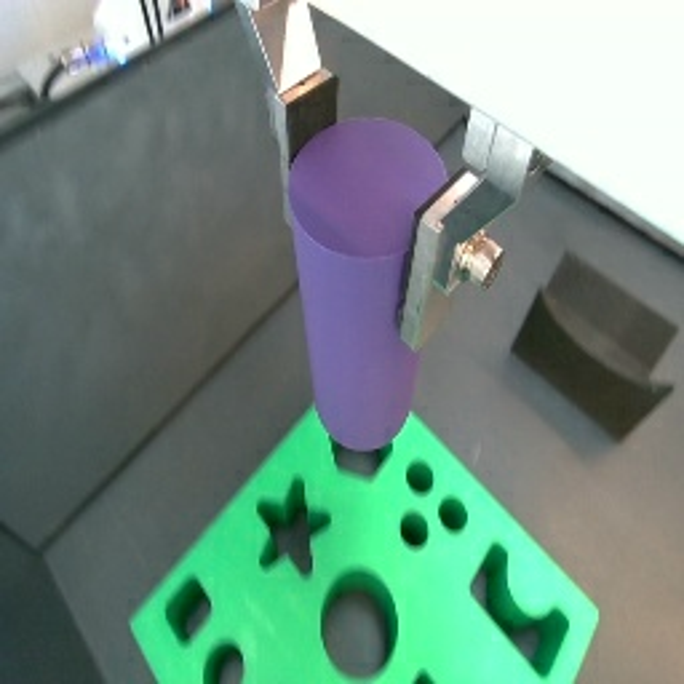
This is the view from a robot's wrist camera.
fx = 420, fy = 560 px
Prompt: How far is the spot at pixel 177,86 beyond the bright green board at 468,631 as seen from the camera?
Response: 10.4 cm farther.

Prompt: Verify: the spot at pixel 517,479 has smaller depth from the camera than the smooth purple cylinder peg at 354,295. Write 1 for yes and 0 for no.
Response: 0

Prompt: How far is the spot at pixel 362,161 from where the picture was taken?
Response: That's 14.2 cm.

Prompt: What is the distance between the bright green board at 468,631 and the spot at pixel 177,86, measured point to point?
Response: My estimate is 41.5 cm.

Prompt: distance from camera to the spot at pixel 20,169?
Response: That's 32.3 cm.

Prompt: Could you check which is nearer to the camera, the spot at pixel 140,148 or the spot at pixel 559,284?
Response: It looks like the spot at pixel 140,148 is nearer.

Prompt: Compute the depth of the spot at pixel 161,375 in camera coordinates.
Response: Somewhere near 39.3 cm.

Prompt: How far apart are the spot at pixel 140,148 and the smooth purple cylinder peg at 354,295 in real space, point to point?
Response: roughly 32.1 cm

